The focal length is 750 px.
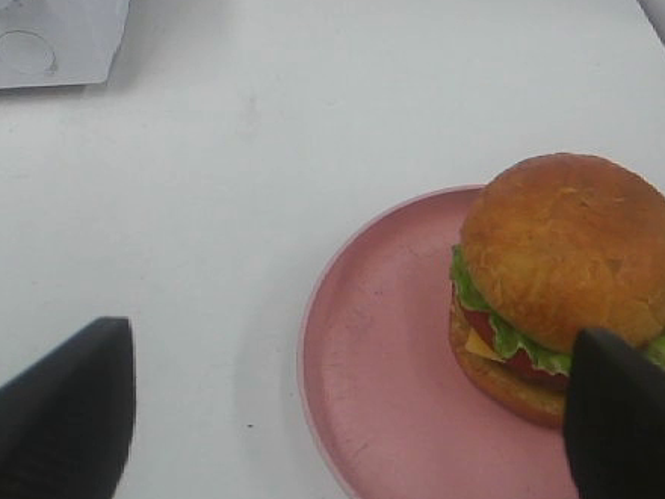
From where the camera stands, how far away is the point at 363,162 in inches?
18.70

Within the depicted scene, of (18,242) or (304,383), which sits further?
(18,242)

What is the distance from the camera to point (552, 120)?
0.491 m

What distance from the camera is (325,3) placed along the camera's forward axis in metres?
0.581

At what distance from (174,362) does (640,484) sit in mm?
319

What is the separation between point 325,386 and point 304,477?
4.2 centimetres

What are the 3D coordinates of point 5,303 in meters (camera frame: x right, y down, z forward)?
(-0.177, 0.028, 0.424)

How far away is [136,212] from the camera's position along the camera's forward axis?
0.458 m

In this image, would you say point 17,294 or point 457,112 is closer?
point 17,294

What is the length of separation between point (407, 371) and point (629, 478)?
276 mm

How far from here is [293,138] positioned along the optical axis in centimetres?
49.1

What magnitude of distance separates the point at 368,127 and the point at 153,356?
0.201 metres

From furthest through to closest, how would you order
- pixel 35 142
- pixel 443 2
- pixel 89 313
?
pixel 443 2, pixel 35 142, pixel 89 313

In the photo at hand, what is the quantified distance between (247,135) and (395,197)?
0.111 m

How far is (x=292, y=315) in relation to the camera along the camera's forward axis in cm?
40.8

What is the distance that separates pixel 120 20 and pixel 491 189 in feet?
1.048

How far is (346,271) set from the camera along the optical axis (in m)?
0.399

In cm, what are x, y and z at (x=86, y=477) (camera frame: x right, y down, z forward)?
(-3.1, 2.9, 10.2)

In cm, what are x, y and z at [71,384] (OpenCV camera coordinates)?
(-3.1, 1.6, 9.4)

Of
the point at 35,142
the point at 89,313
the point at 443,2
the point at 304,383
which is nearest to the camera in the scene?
the point at 304,383

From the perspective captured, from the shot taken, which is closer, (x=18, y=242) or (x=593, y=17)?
(x=18, y=242)

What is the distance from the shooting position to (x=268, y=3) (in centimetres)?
58.4

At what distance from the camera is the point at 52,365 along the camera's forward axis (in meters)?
0.099
